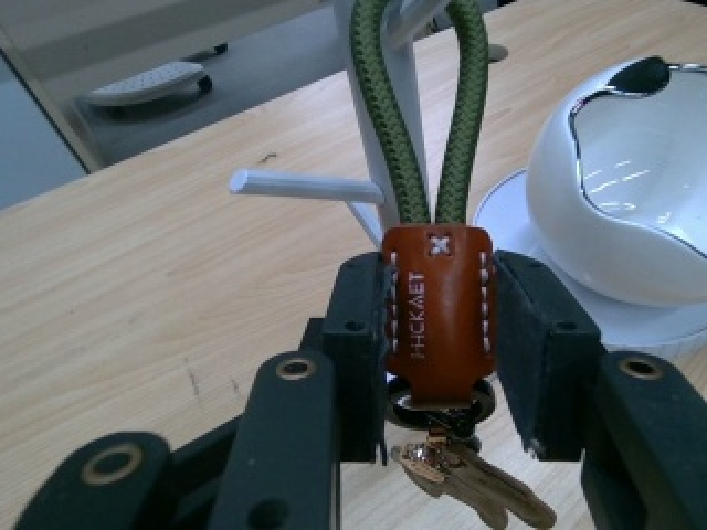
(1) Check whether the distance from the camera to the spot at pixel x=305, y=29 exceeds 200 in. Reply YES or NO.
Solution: NO
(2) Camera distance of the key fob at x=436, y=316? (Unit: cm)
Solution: 9.5 cm
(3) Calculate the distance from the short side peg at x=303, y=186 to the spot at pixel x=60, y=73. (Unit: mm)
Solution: 1591 mm
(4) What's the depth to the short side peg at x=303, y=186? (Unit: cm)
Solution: 14.1 cm
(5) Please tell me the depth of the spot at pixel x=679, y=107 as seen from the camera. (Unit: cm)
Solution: 25.8 cm
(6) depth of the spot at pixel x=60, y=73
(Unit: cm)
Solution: 141.2 cm
